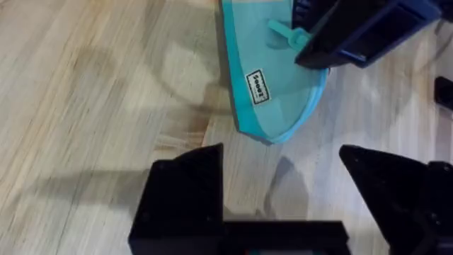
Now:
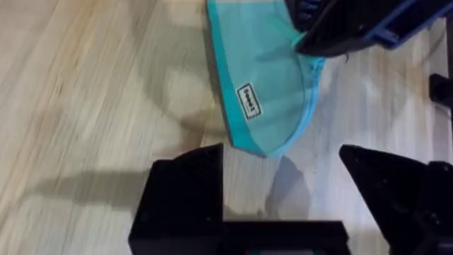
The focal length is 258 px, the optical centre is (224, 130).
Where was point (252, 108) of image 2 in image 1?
[260, 94]
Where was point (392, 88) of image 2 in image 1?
[397, 87]
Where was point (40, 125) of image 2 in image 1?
[53, 98]
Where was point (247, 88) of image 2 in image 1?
[257, 74]
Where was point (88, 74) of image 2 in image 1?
[102, 52]
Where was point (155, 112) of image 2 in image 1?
[164, 94]
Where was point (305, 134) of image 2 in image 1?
[309, 125]
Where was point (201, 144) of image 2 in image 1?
[207, 128]
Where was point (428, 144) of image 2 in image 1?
[430, 144]
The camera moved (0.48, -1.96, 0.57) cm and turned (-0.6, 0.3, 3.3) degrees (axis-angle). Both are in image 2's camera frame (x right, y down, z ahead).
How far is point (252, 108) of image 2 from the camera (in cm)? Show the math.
In image 1: (260, 94)
Lens distortion: small
Without the rotation = (260, 94) rotated by (0.6, -0.3, -3.3) degrees = (256, 89)
Shift in y = 89 - 108 = -19 px
Pixels from centre = 89 - 130 = -41 px
Depth = (focal length * move down - pixels from centre * move ahead) / shift = (258 * (-1.96) - (-41) * 0.57) / (-19) = (-505.68 - (-23.37)) / (-19) = -482.31 / (-19) = 25.4 cm
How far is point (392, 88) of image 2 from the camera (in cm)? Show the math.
In image 1: (397, 87)
Lens distortion: small
Without the rotation = (397, 87) rotated by (0.6, -0.3, -3.3) degrees = (393, 75)
Shift in y = 75 - 88 = -13 px
Pixels from centre = 75 - 130 = -55 px
Depth = (focal length * move down - pixels from centre * move ahead) / shift = (258 * (-1.96) - (-55) * 0.57) / (-13) = (-505.68 - (-31.35)) / (-13) = -474.33 / (-13) = 36.5 cm
